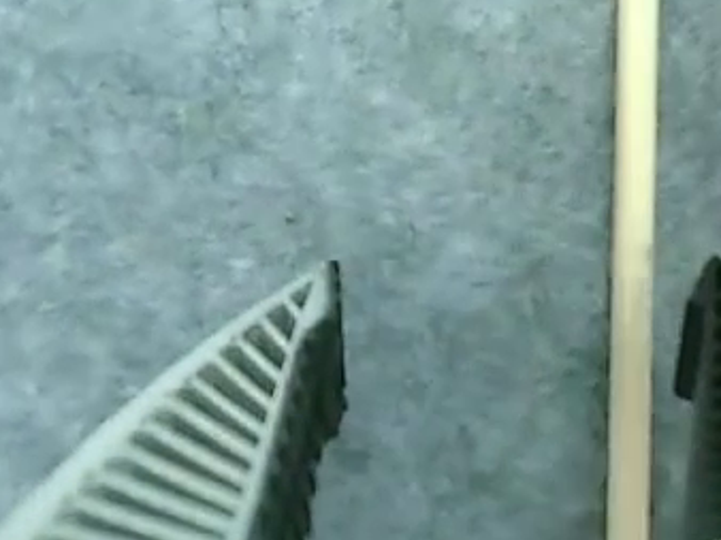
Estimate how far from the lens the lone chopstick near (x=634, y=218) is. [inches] Roughly 5.5 in.
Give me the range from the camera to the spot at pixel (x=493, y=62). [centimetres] Approximately 13.8 cm.
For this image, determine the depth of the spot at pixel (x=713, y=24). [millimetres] 139 mm from the camera.
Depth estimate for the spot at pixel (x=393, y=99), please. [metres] 0.139 m, roughly.
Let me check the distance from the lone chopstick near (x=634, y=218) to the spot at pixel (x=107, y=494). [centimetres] About 8.3 cm apart.
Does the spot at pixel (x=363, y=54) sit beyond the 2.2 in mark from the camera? yes
